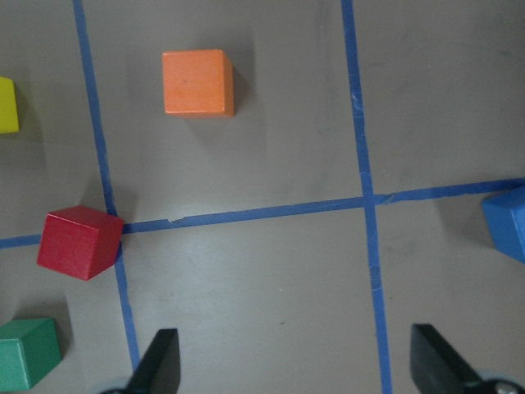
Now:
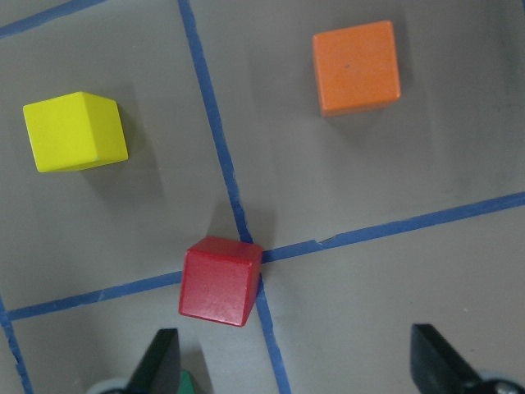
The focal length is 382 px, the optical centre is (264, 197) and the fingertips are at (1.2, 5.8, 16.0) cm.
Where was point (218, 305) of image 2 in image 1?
[70, 262]
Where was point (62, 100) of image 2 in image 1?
out of view
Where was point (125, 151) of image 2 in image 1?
[17, 125]
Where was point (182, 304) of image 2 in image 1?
[40, 258]
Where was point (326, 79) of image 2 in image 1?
[169, 89]
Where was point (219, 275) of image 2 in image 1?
[72, 236]
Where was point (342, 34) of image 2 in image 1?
[183, 55]
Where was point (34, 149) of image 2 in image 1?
out of view
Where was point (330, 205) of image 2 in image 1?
[182, 192]
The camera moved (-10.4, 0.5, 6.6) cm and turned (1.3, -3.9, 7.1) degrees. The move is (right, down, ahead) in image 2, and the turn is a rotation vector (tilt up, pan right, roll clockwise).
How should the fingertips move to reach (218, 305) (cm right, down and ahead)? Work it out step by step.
Same point in image 1: (70, 262)
Lens distortion: small
Without the rotation = (70, 262) rotated by (-1.3, 3.9, -7.1) degrees = (110, 290)
Disparity in x = 110 - 218 = -108 px
Pixels from centre = 110 - 264 = -154 px
Depth = (focal length * move right - pixels from centre * move ahead) / disparity = (382 * (-10.4) - (-154) * 6.6) / (-108) = (-3972.8 - (-1016.4)) / (-108) = -2956.4 / (-108) = 27.4 cm
Right of the camera = (x - centre x) * depth / focal length = (218 - 264) * 27.4 / 382 = -3.3 cm
Down from the camera = (y - centre y) * depth / focal length = (305 - 197) * 27.4 / 382 = 7.7 cm
From the fingertips = (right, down, depth) - fingertips = (-3.3, 7.7, 27.4) - (1.2, 5.8, 16.0) = (-4.5, 1.9, 11.4) cm
If I closed now, would that point be between the fingertips? no
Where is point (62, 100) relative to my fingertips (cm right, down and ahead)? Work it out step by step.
Same point in image 1: out of view, so can't triangulate
Estimated depth: about 26.6 cm
Right of the camera = (x - centre x) * depth / focal length = (62 - 264) * 26.6 / 382 = -14.1 cm
Down from the camera = (y - centre y) * depth / focal length = (100 - 197) * 26.6 / 382 = -6.8 cm
From the fingertips = (right, down, depth) - fingertips = (-14.1, -6.8, 26.6) - (1.2, 5.8, 16.0) = (-15.3, -12.6, 10.6) cm
If I closed now, would that point be between the fingertips? no
